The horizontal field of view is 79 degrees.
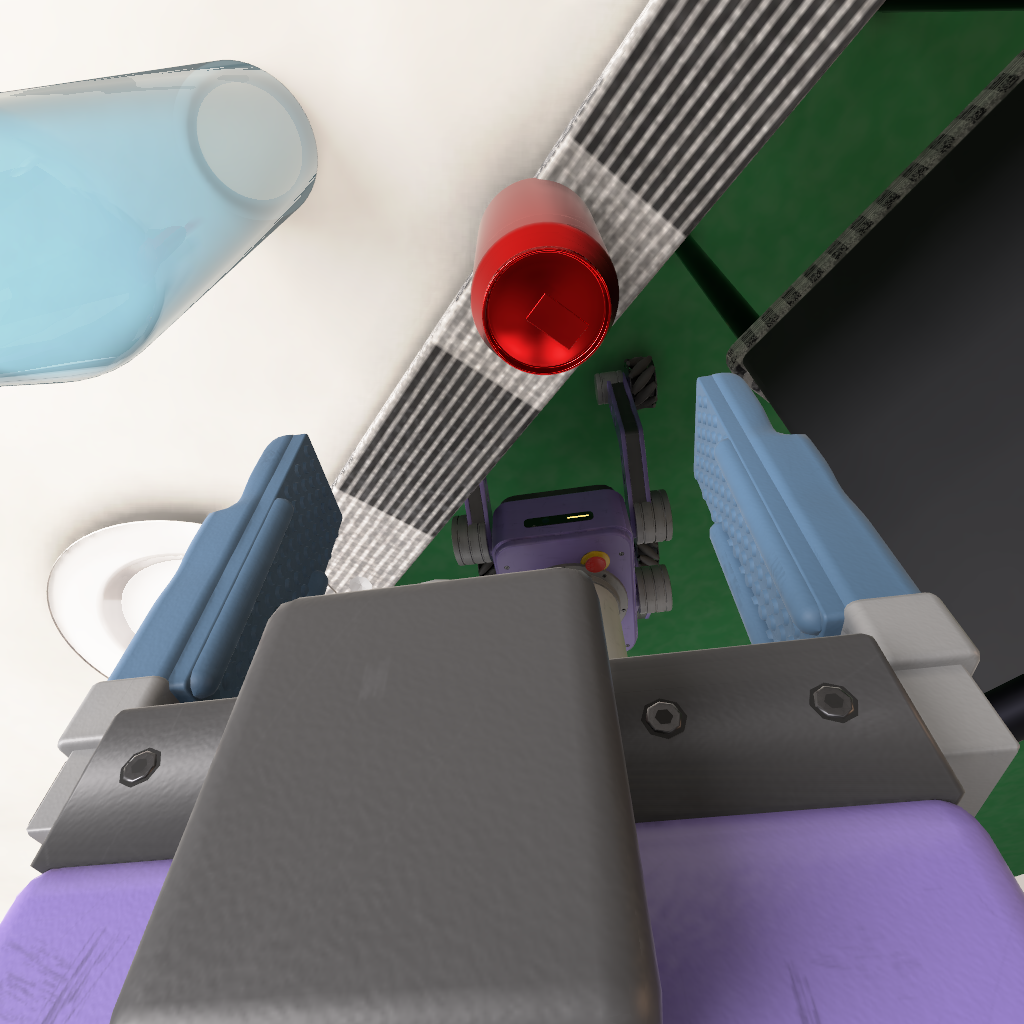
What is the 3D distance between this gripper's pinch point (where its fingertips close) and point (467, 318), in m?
0.231

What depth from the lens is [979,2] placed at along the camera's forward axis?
676mm

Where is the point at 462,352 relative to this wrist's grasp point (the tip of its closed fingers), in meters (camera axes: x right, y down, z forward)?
(-0.029, -0.083, 0.220)

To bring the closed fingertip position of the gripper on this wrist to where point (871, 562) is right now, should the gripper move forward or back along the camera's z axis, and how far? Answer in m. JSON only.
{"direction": "back", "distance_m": 0.066}

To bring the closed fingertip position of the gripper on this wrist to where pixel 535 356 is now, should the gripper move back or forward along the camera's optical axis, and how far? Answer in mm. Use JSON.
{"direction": "forward", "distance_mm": 117}

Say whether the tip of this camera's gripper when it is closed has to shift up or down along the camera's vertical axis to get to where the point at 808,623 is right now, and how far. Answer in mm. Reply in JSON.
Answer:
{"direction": "down", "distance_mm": 31}

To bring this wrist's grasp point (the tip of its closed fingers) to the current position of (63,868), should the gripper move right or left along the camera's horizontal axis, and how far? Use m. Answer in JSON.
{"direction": "left", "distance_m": 0.045}

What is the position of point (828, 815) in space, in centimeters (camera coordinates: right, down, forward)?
(2.9, 2.8, 5.6)

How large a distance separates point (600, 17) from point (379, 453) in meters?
0.270

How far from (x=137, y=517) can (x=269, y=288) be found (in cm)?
23.0

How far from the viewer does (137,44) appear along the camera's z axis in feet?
0.973

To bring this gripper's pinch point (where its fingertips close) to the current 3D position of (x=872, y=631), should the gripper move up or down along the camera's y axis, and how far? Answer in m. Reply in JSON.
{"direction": "down", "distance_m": 0.031}

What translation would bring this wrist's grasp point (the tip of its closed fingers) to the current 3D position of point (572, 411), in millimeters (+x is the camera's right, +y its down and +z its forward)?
(127, -193, 1118)

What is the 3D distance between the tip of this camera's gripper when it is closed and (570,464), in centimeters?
121.2

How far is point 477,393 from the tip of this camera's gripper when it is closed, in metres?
0.246

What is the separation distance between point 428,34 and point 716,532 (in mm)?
296

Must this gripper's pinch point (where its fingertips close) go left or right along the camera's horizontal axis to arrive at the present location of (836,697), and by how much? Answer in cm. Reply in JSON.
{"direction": "right", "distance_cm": 3.6}

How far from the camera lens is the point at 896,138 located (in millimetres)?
973

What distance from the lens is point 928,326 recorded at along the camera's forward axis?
472mm

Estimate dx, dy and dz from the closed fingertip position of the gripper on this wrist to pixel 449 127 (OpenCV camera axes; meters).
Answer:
(-0.031, -0.184, 0.162)
